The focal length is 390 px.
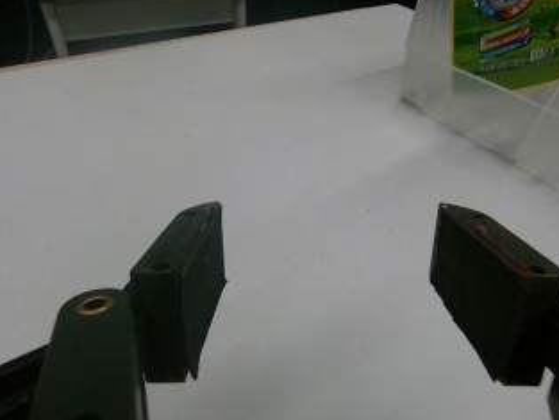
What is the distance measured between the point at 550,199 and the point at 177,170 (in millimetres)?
270

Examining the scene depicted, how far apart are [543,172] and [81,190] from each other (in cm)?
32.8

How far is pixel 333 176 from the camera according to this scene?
28.0 centimetres

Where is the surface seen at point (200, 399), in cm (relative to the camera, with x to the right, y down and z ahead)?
(-3.3, 8.1, 16.6)

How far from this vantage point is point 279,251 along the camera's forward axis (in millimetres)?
227

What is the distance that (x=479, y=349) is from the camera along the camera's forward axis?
0.271ft

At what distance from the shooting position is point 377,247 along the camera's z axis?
0.765ft

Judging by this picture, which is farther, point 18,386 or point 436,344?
point 436,344

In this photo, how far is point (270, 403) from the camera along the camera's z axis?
0.166 metres

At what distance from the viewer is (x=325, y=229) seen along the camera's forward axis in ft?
0.793

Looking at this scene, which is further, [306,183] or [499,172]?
[499,172]

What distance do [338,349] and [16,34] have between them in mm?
1815

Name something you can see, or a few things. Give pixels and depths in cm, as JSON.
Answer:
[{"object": "container", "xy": [529, 120], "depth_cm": 27.3}]

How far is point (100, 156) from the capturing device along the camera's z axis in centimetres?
28.4

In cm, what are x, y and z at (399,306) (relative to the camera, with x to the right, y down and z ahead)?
(6.3, 5.1, 20.3)

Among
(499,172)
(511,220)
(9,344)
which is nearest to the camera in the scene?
(9,344)

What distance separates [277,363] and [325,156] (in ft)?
0.551

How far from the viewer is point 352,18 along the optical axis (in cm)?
54.5
